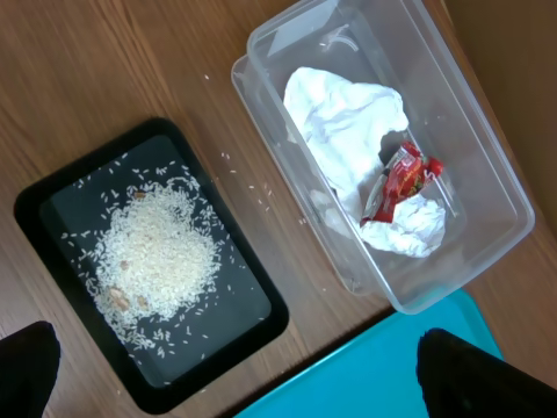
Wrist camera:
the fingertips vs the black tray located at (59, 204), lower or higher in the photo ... lower
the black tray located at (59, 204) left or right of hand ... left
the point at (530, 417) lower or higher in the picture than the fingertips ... lower
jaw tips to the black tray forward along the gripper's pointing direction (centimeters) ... 29.8
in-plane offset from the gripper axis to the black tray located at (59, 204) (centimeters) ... left 19.8, down 10.2
